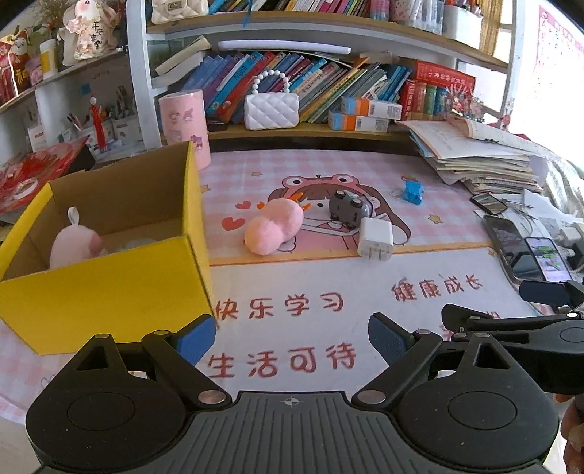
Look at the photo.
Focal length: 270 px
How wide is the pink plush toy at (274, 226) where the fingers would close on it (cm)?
5.0 cm
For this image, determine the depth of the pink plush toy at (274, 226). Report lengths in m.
0.317 m
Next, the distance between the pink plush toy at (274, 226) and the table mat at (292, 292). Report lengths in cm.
7.9 cm
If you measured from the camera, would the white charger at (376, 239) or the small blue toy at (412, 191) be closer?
The white charger
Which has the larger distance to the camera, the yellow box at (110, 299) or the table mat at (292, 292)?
The table mat
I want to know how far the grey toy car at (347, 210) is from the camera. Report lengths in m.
0.373 m
